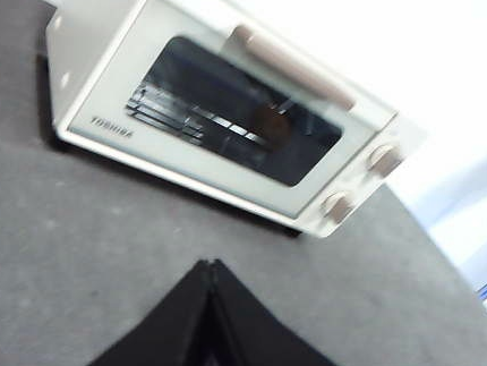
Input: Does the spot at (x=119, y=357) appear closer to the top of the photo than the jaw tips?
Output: no
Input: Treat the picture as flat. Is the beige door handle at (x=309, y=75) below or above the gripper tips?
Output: above
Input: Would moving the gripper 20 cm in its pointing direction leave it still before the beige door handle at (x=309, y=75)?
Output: yes
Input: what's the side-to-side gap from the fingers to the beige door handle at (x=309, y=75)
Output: right by 3.3 in
